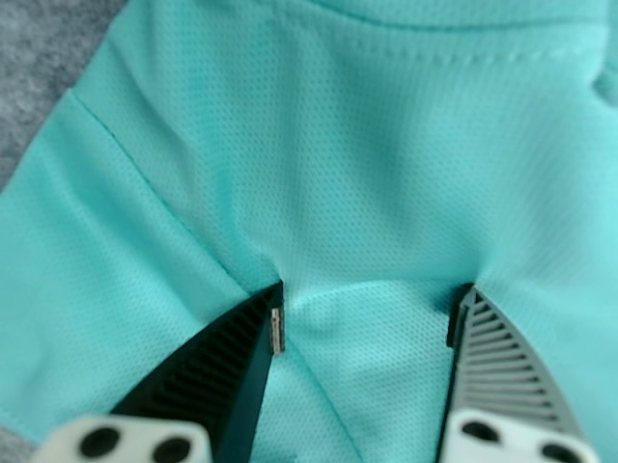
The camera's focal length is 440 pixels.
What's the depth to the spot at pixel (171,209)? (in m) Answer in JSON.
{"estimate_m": 0.116}
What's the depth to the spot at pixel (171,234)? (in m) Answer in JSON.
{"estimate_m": 0.118}
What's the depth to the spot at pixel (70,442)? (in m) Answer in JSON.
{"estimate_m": 0.071}
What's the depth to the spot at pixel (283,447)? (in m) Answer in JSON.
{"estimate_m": 0.136}
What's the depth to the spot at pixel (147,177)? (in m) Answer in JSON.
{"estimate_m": 0.113}
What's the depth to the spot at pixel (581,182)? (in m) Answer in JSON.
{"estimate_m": 0.108}
